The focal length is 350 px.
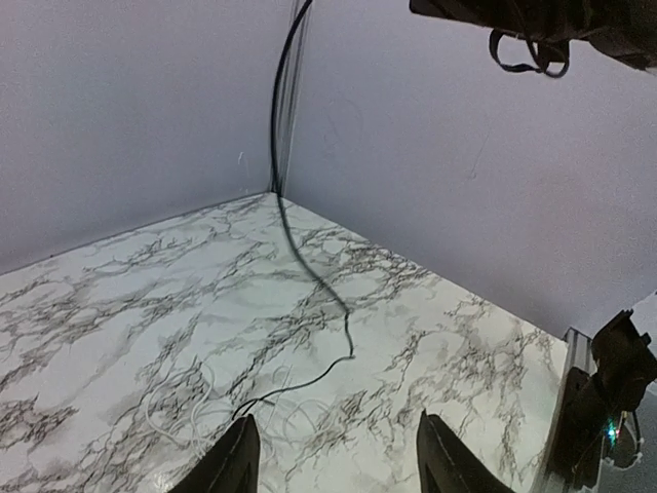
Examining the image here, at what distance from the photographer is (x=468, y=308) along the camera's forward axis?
0.519m

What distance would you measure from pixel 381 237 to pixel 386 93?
0.292 m

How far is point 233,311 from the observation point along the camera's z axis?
0.431 m

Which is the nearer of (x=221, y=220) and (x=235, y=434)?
(x=235, y=434)

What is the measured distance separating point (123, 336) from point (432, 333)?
0.400m

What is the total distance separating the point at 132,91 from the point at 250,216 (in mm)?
332

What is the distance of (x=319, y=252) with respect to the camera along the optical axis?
1.956 ft

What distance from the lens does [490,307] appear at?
529 millimetres

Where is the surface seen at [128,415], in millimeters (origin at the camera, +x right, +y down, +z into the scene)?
(-200, 157, 271)

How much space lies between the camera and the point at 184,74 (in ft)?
1.749

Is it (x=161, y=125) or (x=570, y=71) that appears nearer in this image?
(x=570, y=71)

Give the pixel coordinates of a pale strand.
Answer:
(193, 415)

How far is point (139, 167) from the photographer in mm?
549

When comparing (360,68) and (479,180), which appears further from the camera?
(360,68)

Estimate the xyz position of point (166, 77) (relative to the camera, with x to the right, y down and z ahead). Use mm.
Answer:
(-297, -310, 511)

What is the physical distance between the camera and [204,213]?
66.0 centimetres

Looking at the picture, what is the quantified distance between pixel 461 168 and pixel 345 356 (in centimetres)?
38.1

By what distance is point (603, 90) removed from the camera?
371 millimetres
